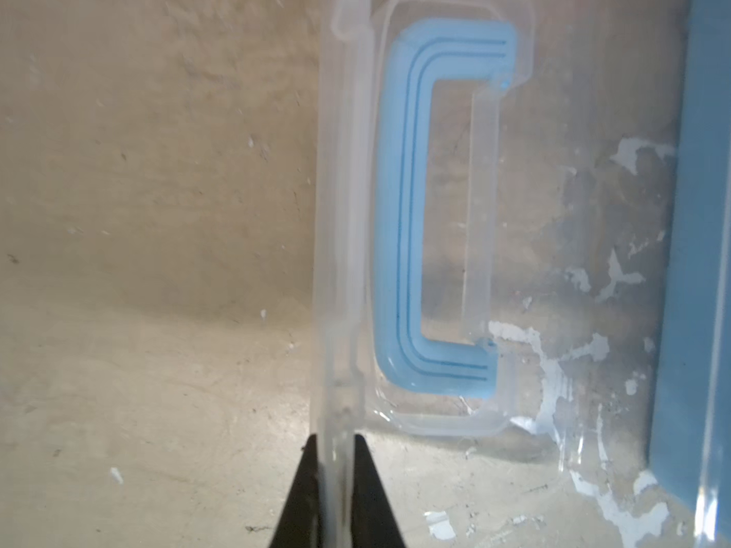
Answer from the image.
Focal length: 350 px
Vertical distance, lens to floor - 170 millimetres
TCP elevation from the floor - 78 millimetres
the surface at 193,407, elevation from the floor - 0 millimetres
